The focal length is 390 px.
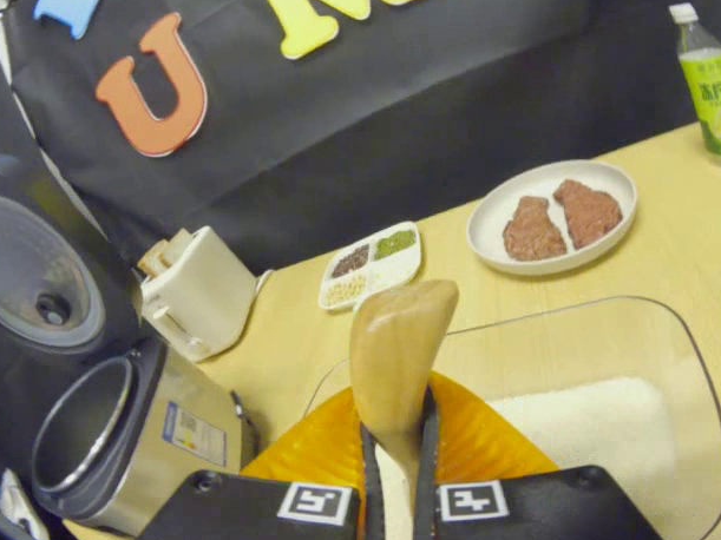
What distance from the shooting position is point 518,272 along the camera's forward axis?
362 millimetres

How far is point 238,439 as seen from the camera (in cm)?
30.3

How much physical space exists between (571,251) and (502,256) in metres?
0.080

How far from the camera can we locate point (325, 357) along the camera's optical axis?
1.411 ft

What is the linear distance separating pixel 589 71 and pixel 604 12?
128mm

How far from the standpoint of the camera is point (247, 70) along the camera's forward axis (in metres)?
0.583

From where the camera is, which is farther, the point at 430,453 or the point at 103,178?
the point at 103,178

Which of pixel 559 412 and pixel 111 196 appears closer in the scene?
pixel 559 412

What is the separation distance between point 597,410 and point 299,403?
287 millimetres

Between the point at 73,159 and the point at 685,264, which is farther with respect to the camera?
the point at 73,159

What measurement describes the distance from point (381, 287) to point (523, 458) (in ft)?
1.307

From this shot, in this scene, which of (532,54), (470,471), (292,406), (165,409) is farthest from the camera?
(532,54)

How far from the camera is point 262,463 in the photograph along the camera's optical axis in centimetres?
8.9

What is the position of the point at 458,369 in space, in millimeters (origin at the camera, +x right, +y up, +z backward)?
(83, -100, -313)

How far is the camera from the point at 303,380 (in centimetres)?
41.0

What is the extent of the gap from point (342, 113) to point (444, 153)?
193mm

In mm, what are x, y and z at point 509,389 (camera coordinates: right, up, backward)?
(111, -108, -265)

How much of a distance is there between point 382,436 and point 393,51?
0.616 m

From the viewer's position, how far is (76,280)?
27.1 centimetres

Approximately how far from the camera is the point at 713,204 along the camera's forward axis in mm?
262

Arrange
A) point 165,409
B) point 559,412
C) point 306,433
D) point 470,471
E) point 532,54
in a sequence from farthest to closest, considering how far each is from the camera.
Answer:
point 532,54 → point 165,409 → point 559,412 → point 306,433 → point 470,471

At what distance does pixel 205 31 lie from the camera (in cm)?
54.2

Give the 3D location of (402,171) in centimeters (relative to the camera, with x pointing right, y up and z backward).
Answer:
(7.3, 19.5, -64.4)
